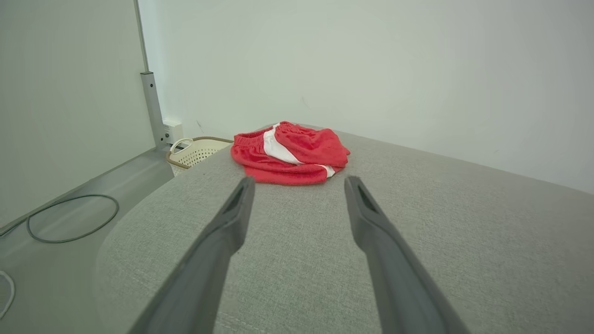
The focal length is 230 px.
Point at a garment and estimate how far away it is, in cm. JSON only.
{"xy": [291, 154], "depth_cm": 33.0}
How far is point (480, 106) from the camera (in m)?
0.553
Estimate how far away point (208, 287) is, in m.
0.063
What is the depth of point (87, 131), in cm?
65.1
